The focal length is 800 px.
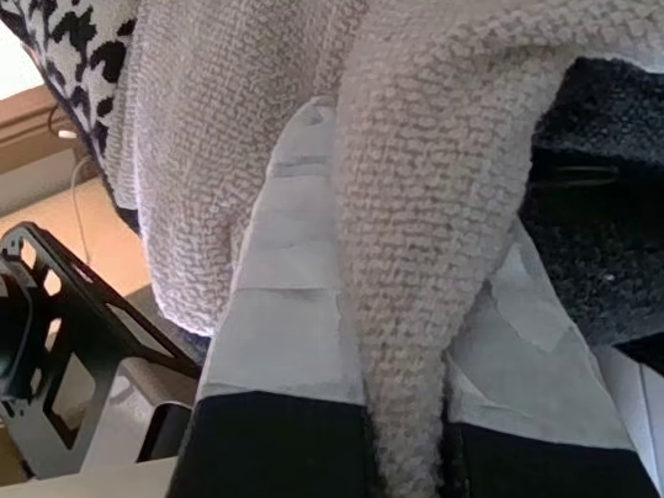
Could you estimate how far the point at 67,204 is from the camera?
174.3 cm

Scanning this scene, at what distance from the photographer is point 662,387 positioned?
0.392 metres

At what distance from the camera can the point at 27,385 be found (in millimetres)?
606

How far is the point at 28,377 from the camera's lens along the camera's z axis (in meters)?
0.610

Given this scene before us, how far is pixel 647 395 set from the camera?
401 millimetres
